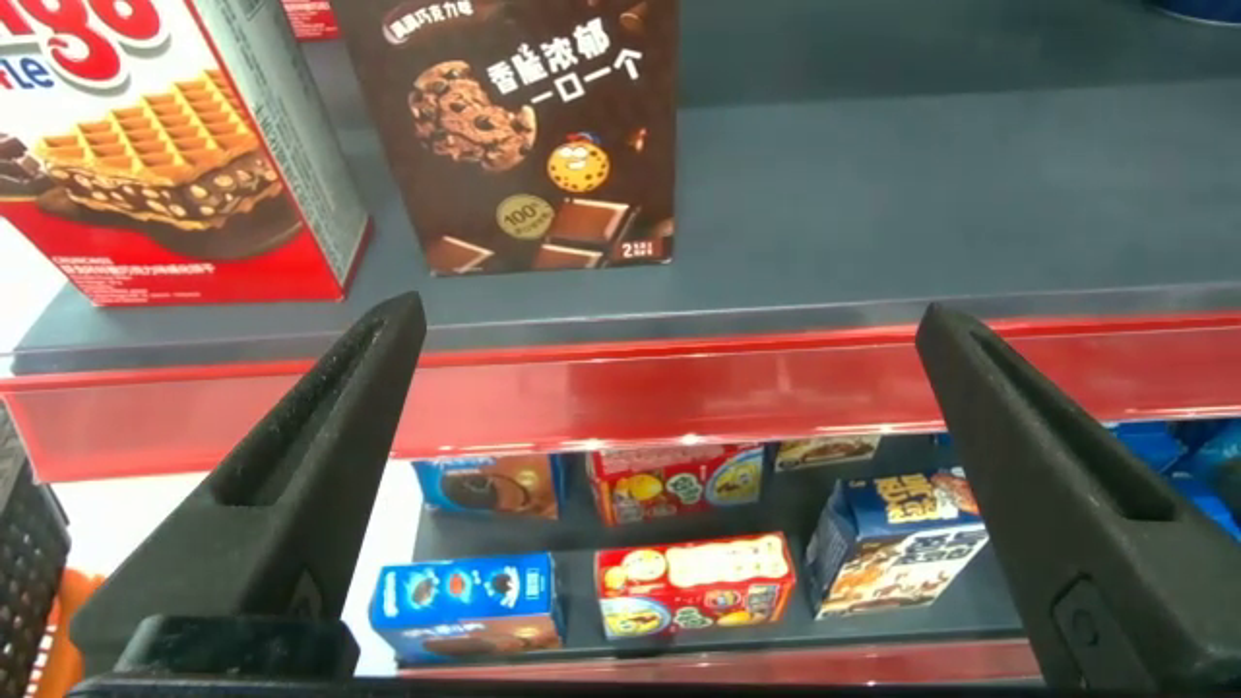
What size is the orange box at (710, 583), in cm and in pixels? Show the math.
Physical span ≈ 13.9 cm
Opposite edges: (599, 596), (794, 575)
Apparent span = √((794 − 599)² + (596 − 575)²) = 196 px
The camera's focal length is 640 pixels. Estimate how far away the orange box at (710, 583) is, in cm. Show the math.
Distance from the camera = focal length × physical span / apparent span = 640 × 13.9 / 196 = 45.4 cm
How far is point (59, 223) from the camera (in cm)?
19.4
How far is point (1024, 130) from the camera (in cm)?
27.5
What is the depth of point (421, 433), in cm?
22.0
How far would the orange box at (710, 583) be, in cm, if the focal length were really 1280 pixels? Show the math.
Distance from the camera = focal length × physical span / apparent span = 1280 × 13.9 / 196 = 90.8 cm
